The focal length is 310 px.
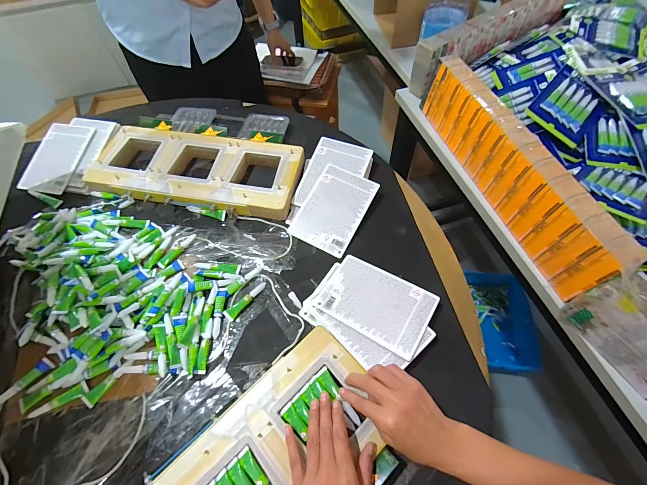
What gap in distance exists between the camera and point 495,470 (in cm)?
32.6

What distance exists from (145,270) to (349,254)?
35.4 cm

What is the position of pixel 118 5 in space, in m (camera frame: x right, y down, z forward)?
(-0.473, -0.546, 0.709)

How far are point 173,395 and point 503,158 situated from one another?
661 mm

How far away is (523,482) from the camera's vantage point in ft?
1.030

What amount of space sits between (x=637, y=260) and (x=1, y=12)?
265.2 centimetres

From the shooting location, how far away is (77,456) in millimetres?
418

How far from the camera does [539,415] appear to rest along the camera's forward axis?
1.049 metres

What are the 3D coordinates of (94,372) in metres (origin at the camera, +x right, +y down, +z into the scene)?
(-0.341, 0.194, 0.458)

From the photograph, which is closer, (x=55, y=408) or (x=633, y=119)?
(x=55, y=408)

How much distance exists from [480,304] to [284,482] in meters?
1.148

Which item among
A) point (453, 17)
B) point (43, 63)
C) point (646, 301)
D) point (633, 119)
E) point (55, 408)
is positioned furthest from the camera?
point (43, 63)

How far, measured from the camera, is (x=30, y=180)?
2.146 ft

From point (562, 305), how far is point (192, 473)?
0.576m

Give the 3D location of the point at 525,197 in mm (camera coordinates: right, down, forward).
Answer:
(338, -75, 514)

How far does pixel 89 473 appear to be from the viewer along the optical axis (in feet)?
1.343

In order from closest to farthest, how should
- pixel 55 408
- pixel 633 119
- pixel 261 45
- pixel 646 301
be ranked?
pixel 646 301, pixel 55 408, pixel 633 119, pixel 261 45

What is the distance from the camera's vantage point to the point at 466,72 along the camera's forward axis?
61.8 centimetres

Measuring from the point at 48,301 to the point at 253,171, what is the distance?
41.9 cm

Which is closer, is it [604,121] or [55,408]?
[55,408]

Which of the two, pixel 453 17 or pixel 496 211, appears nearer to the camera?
pixel 496 211

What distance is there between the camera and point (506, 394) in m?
1.088

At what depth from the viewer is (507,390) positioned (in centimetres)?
109.1
